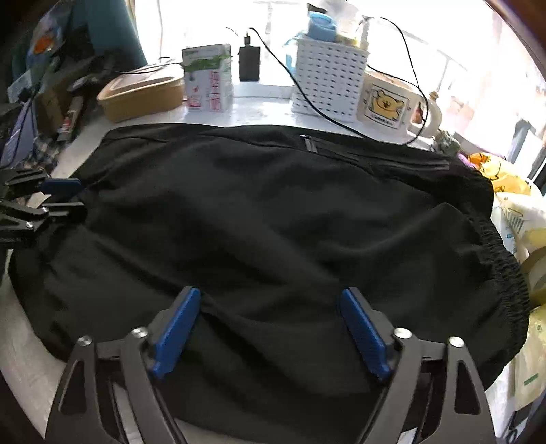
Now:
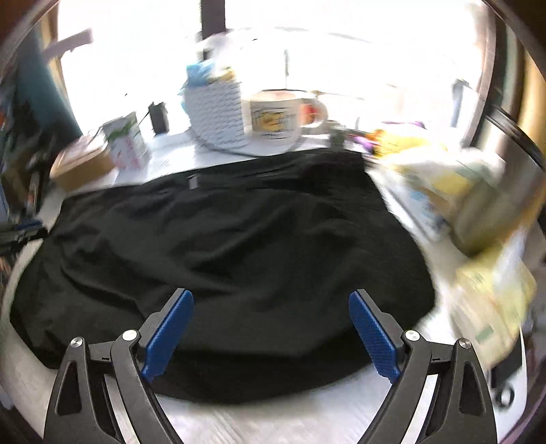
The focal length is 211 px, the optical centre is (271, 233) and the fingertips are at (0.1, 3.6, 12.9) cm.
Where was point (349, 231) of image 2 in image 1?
[489, 260]
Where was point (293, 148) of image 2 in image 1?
[406, 143]
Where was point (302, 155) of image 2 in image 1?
[437, 159]
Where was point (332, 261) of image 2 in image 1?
[470, 289]
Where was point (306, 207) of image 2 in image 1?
[453, 221]
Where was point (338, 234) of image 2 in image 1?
[481, 261]
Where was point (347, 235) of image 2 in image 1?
[487, 264]
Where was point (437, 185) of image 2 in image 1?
[529, 233]
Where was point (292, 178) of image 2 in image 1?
[426, 179]
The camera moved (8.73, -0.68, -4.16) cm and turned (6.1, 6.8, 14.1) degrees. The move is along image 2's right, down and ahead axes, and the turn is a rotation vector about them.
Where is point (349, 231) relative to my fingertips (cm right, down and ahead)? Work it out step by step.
Same point in image 1: (489, 260)
Lens distortion: too large to triangulate
Estimated depth: about 15.2 cm
Right of the camera: about 5.9 cm
Down from the camera: about -0.1 cm
Offset = (right, down, depth) - fingertips = (5.9, -0.1, 15.2) - (0.1, 3.6, 12.9) = (5.8, -3.7, 2.3) cm
Between the fingers? no
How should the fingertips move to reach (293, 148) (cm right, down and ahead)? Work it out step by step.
Same point in image 1: (406, 143)
Lens distortion: too large to triangulate
Estimated depth: about 31.0 cm
Right of the camera: about 3.5 cm
Down from the camera: about -13.3 cm
Offset = (right, down, depth) - fingertips = (3.5, -13.3, 31.0) - (0.1, 3.6, 12.9) = (3.4, -16.9, 18.1) cm
Between the fingers? no
